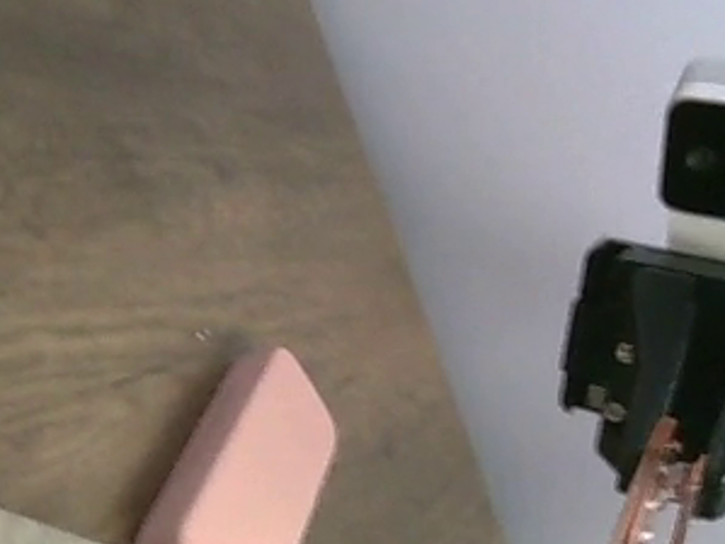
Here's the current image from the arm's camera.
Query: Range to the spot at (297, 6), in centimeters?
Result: 79.8 centimeters
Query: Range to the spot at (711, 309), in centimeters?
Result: 29.6 centimeters
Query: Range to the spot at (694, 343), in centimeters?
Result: 30.0 centimeters
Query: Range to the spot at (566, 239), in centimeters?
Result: 81.8 centimeters
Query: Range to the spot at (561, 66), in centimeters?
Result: 80.6 centimeters
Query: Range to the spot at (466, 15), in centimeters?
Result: 82.9 centimeters
